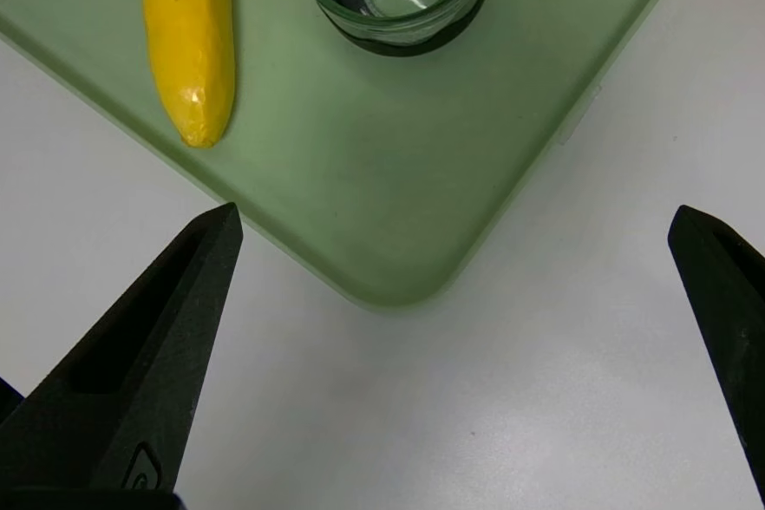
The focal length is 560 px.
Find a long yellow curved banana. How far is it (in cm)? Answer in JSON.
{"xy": [197, 73], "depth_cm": 23.7}
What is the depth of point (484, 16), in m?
0.25
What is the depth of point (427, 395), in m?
0.26
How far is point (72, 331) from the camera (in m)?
0.28
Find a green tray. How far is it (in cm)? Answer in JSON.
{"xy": [370, 160], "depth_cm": 25.9}
